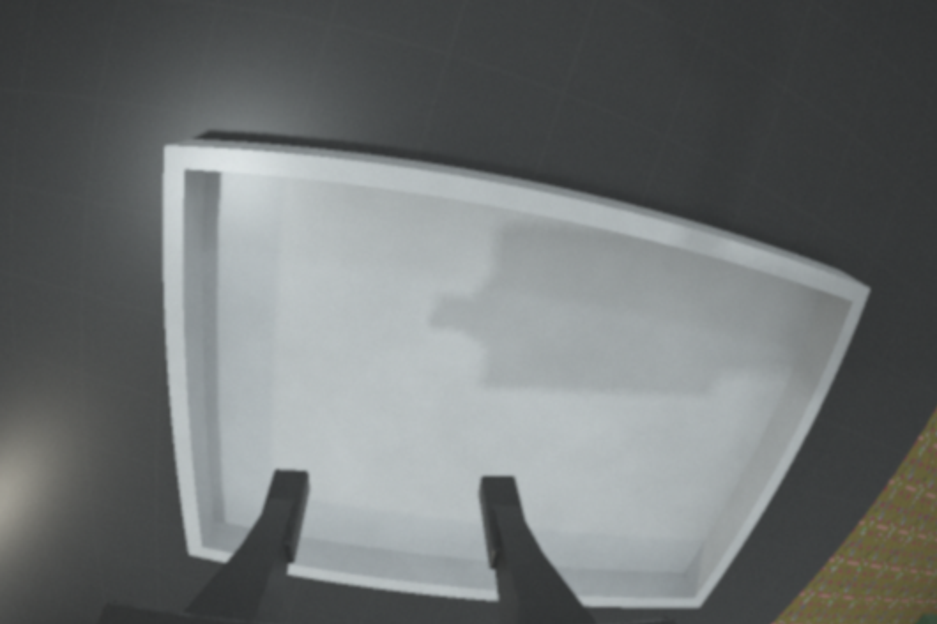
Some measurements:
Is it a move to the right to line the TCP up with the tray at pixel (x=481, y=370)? yes
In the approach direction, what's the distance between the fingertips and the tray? approximately 0.092 m
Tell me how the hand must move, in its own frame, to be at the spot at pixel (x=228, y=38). 0.062 m to the left, 0.118 m up, 0.099 m forward
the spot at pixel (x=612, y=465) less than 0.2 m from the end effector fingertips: yes
